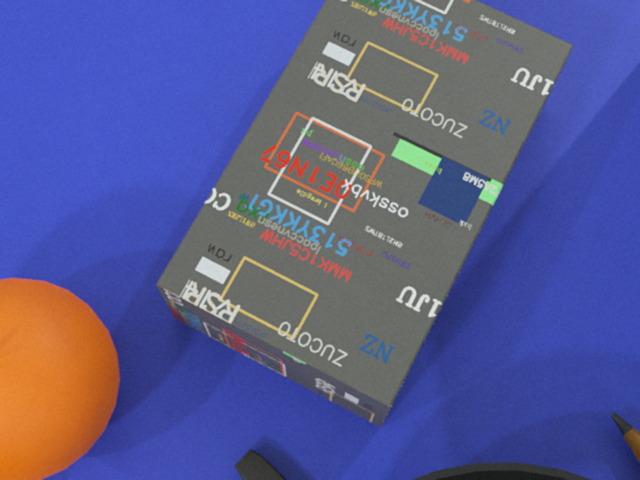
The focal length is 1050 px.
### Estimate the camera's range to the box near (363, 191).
16.6 inches

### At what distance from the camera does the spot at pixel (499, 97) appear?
17.1 inches

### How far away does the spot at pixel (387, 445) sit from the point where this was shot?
17.8 inches

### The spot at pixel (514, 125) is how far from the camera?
17.0 inches

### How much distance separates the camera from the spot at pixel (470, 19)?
17.6 inches

